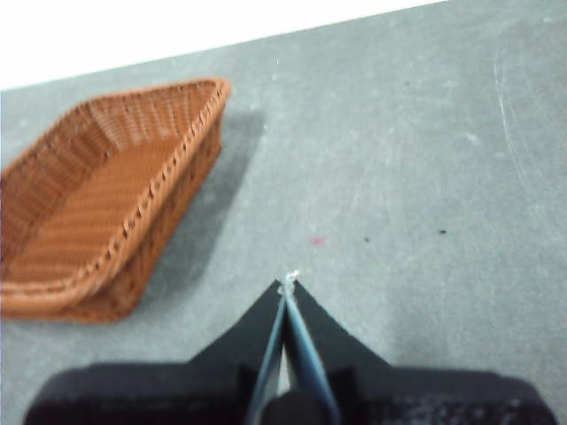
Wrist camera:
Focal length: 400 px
**Question:** Of point (42, 365) and the empty basket at pixel (106, 194), which lies nearer to the camera?
**Answer:** It looks like point (42, 365) is nearer.

**Question:** How far is it from the empty basket at pixel (106, 194) over to point (121, 136)? [cm]
**Answer:** Just about 9.3 cm.

**Question:** Depth of point (121, 136) from the viewer? [cm]
**Answer:** About 46.4 cm from the camera.

**Question:** Which is the more distant of point (520, 134) and point (112, 87)?
**Answer:** Point (112, 87) is farther.

**Question:** Tell me how far into the scene point (327, 317) sits, measured from the camera. [cm]
**Answer:** Maybe 10.2 cm.

**Question:** How far away from the viewer does point (309, 301) sit? [cm]
**Answer:** Approximately 11.2 cm.

